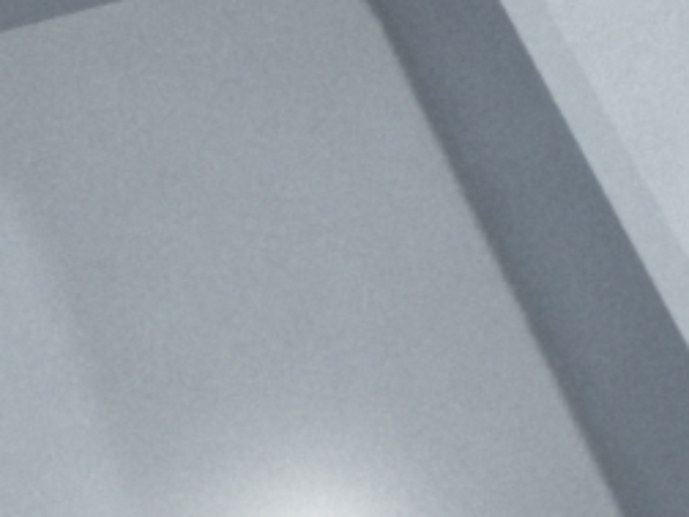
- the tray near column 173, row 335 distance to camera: 7 in
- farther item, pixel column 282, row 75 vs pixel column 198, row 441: pixel column 282, row 75
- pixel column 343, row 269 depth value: 8 in
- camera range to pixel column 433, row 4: 8 in
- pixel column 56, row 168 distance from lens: 8 in
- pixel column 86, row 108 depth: 8 in
